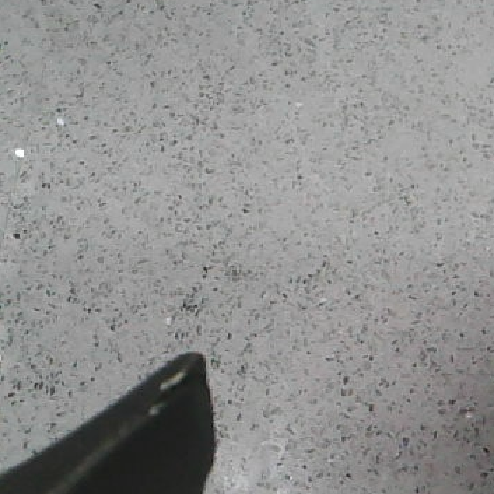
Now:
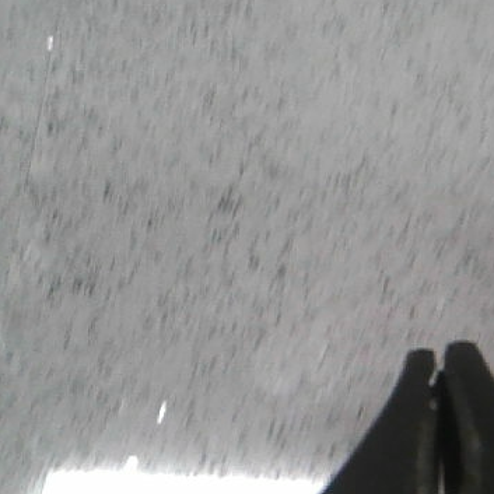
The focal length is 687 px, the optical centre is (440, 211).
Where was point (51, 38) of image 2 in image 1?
[21, 150]
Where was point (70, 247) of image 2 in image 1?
[32, 351]
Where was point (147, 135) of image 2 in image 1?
[114, 240]
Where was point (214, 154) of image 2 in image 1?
[180, 258]
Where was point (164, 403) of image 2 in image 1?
out of view
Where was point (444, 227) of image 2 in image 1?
[399, 324]
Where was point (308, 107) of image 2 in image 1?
[271, 213]
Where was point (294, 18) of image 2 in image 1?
[259, 132]
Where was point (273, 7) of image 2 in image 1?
[239, 122]
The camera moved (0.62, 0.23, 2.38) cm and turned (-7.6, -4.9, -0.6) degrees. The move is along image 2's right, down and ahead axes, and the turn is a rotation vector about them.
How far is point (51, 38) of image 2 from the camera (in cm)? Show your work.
In image 1: (21, 150)
Lens distortion: too large to triangulate
Estimated depth ≈ 30.1 cm
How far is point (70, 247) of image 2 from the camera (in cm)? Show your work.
In image 1: (32, 351)
Lens distortion: small
Corrected for the turn = (32, 351) rotated by (7.6, 4.9, 0.6) degrees = (113, 250)
Disparity in x = 113 − 70 = 43 px
Pixels from centre = 113 − 440 = -327 px
Depth = (focal length × move right − pixels from centre × move ahead) / disparity = (687 × 0.62 − (-327) × 2.38) / 43 = (425.94 − (-778.26)) / 43 = 1204.2 / 43 = 28.0 cm
